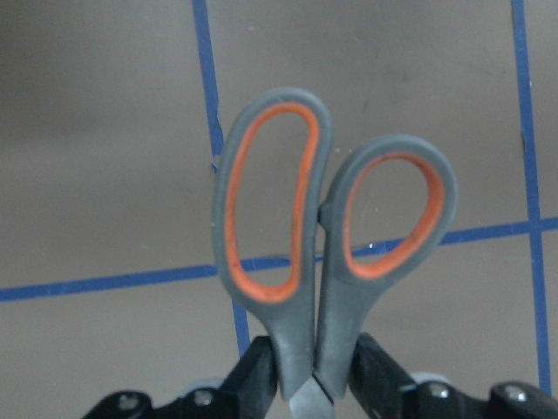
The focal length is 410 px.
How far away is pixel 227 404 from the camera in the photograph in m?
0.105

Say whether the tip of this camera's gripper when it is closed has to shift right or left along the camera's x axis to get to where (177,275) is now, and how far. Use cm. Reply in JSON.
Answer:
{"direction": "left", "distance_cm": 9.3}

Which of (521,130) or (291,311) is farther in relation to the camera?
(521,130)

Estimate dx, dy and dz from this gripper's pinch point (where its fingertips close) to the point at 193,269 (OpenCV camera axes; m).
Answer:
(-0.081, -0.012, 0.158)

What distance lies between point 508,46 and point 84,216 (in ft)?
1.173

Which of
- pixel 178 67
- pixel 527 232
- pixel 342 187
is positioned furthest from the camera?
pixel 527 232

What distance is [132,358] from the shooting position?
321 millimetres

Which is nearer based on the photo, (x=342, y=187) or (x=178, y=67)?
(x=342, y=187)

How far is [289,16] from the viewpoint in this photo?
0.309 metres

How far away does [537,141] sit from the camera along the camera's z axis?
0.324m

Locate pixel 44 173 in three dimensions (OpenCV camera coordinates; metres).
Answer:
(-0.180, -0.029, 0.308)

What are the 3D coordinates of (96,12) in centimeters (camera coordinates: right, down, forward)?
(-13.8, -14.9, 30.2)

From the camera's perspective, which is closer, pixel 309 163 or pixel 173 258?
pixel 309 163

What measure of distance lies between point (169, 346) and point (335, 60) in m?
0.260

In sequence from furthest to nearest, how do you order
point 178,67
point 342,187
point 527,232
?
point 527,232 > point 178,67 > point 342,187

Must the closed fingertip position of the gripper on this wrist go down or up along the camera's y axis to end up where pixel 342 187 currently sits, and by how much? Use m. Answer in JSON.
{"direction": "up", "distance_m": 0.066}

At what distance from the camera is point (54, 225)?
31.1cm

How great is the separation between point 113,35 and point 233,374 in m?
0.279

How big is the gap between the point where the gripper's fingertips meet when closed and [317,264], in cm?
10.5

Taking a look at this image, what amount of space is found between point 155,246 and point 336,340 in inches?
8.37

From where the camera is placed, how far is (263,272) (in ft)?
1.054

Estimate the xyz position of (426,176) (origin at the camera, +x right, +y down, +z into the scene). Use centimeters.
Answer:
(10.1, -2.4, 27.9)

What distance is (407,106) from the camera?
0.318 meters

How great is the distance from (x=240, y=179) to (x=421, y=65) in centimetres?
16.7

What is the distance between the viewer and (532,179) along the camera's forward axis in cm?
32.6

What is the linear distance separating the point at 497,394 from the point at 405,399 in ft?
0.075

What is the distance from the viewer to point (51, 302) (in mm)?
315
